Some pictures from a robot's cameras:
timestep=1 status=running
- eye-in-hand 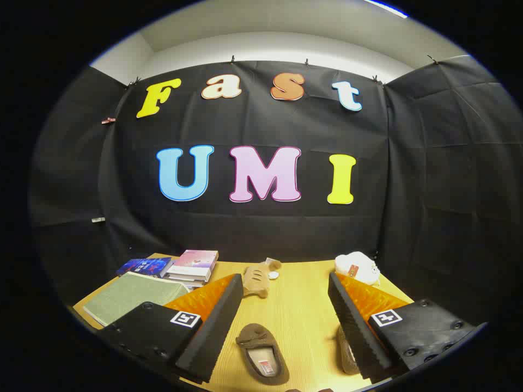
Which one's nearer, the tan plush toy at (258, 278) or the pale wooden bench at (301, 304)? The pale wooden bench is closer to the camera.
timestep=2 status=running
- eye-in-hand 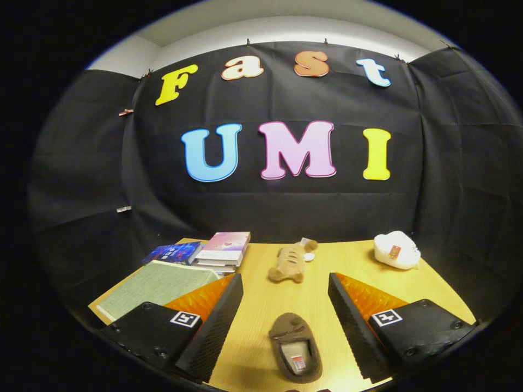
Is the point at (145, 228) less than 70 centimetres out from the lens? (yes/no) No
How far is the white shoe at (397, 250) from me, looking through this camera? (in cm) Close to 40.6 centimetres.
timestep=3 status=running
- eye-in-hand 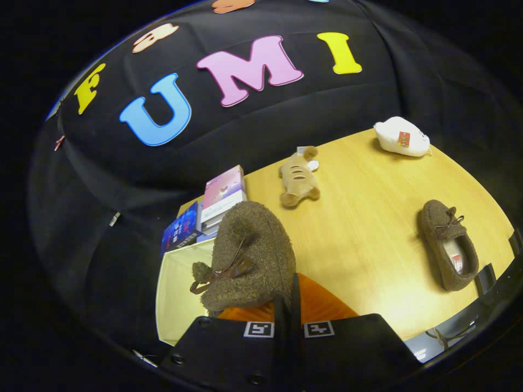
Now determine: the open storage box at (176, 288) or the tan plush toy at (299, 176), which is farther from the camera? the tan plush toy
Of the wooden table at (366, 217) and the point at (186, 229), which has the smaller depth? Closer: the wooden table at (366, 217)
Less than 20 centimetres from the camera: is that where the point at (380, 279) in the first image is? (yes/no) No
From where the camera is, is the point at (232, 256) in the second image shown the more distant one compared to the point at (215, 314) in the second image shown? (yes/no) Yes
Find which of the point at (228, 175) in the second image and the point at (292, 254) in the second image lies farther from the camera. That's the point at (228, 175) in the second image.
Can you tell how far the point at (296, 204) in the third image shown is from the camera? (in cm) Looks like 52.4 centimetres.
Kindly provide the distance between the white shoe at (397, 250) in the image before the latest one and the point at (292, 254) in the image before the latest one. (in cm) About 34.7 centimetres apart.
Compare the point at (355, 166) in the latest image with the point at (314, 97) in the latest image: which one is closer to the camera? The nearer one is the point at (355, 166) in the latest image.
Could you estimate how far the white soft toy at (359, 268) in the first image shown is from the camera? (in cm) Roughly 47.8 centimetres.
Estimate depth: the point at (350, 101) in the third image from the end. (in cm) Close to 84.7 centimetres.
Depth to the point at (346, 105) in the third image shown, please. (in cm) Roughly 65.0 centimetres.
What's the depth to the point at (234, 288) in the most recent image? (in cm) 10.1 centimetres.
